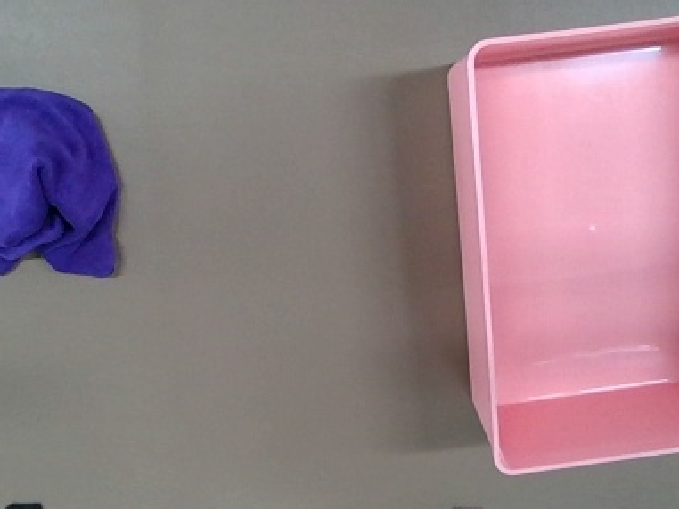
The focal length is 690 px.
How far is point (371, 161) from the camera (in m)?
0.571
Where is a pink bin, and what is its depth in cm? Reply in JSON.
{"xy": [638, 157], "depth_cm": 57.4}
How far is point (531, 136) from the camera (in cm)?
56.8
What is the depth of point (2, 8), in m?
0.539
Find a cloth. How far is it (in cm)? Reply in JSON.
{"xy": [20, 162], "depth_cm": 51.7}
